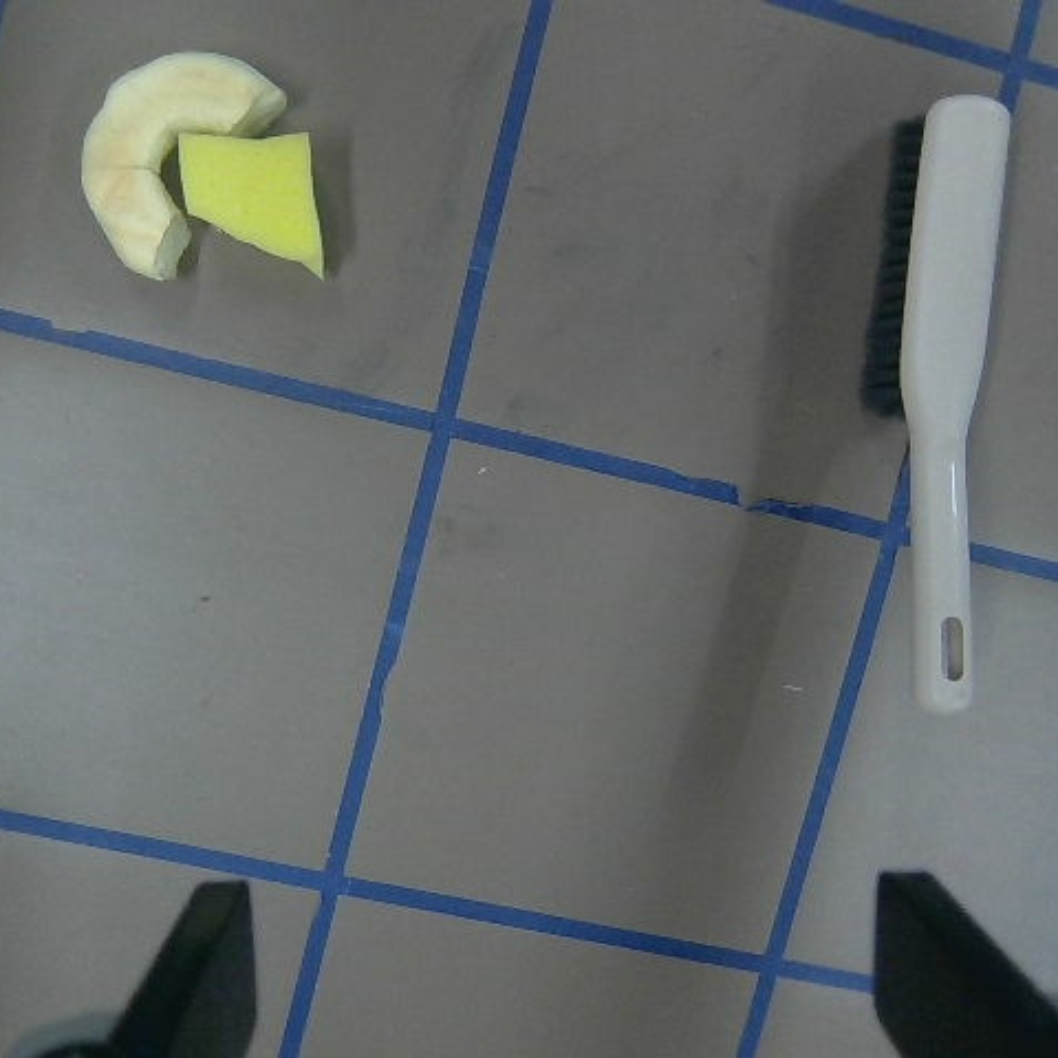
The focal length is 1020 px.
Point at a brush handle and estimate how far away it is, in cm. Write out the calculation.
Position in the image: (966, 126)
Edges: (925, 706), (964, 98)
Apparent size = sqrt((964 - 925)**2 + (706 - 98)**2) = 609 px
True size ~ 26.9 cm
Depth = focal length * true size / apparent size = 1020 * 26.9 / 609 = 45.1 cm
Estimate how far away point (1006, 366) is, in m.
0.515
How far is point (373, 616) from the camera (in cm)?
50.3
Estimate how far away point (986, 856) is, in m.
0.544
